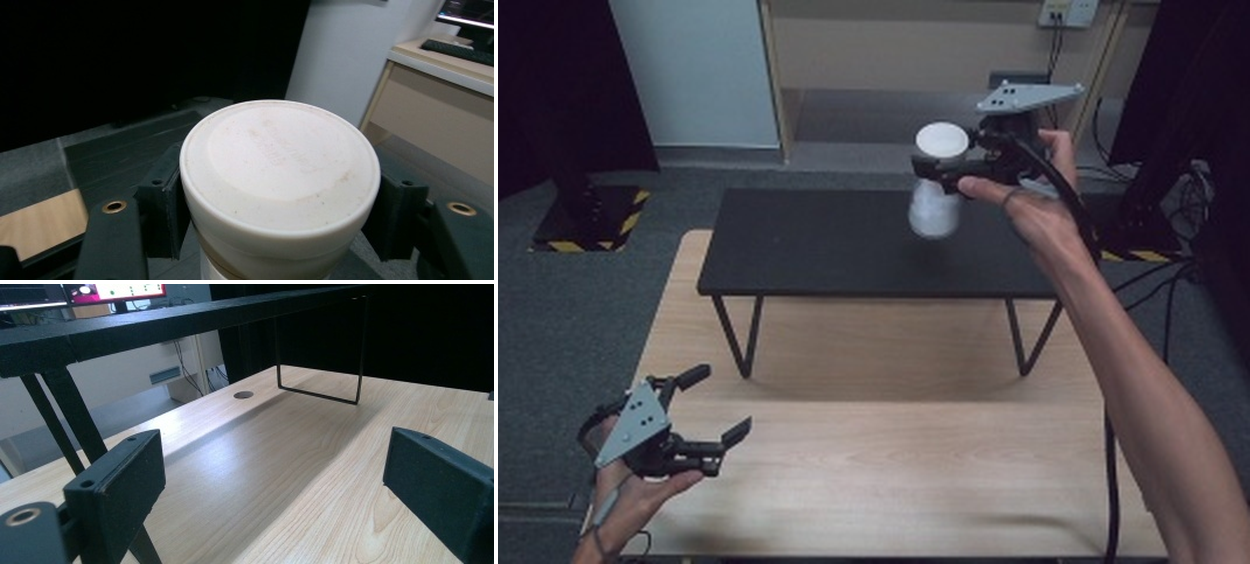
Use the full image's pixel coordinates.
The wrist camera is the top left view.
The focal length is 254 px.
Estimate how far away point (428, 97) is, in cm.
111.2
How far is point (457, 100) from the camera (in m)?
1.031
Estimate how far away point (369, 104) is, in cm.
131.9
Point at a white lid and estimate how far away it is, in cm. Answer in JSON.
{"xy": [279, 160], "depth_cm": 7.2}
